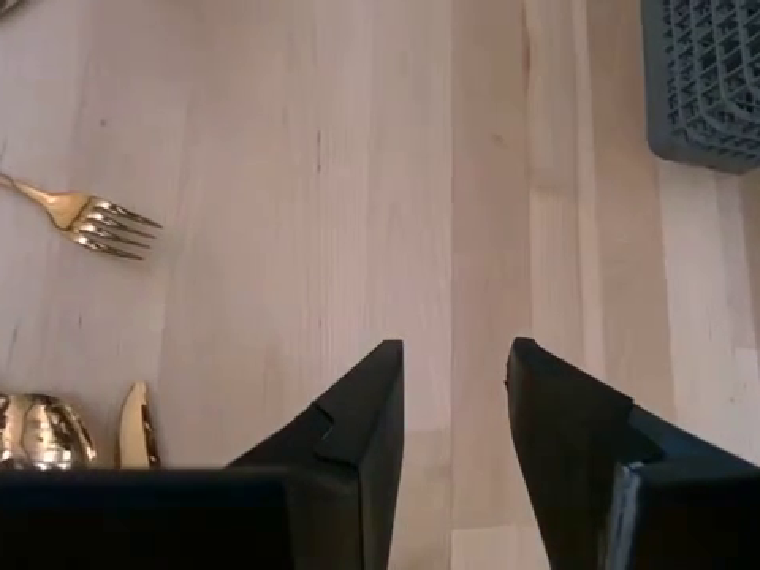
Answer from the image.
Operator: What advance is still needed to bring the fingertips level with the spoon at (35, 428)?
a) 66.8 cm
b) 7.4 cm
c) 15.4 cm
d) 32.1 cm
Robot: b)
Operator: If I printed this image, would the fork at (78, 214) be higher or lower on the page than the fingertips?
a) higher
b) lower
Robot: a)
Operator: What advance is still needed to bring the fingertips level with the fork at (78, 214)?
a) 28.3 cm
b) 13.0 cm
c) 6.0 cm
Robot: b)
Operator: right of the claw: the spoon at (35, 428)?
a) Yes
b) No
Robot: b)
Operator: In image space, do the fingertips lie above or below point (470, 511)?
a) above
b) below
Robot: a)
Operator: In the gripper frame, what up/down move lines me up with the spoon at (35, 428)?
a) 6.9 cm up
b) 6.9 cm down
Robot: b)
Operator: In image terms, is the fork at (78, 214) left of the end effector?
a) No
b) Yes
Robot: b)
